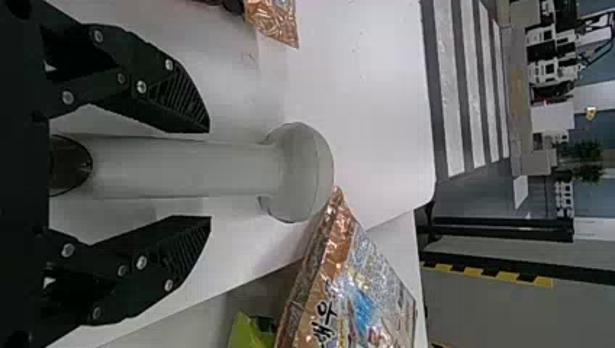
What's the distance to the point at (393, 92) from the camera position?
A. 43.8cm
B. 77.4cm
A

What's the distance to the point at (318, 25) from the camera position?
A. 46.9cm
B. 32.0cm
B

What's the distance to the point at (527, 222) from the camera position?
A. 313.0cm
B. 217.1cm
B

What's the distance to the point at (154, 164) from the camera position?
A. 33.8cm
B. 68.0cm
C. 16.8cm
C

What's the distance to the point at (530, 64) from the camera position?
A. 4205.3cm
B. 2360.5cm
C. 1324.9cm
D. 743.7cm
D

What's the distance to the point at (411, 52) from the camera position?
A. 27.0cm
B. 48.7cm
B

